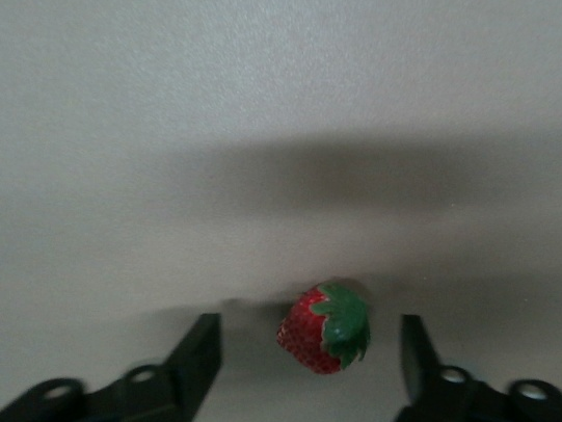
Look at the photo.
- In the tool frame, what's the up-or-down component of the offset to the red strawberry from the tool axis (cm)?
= up: 0.8
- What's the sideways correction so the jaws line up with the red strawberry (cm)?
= right: 0.6
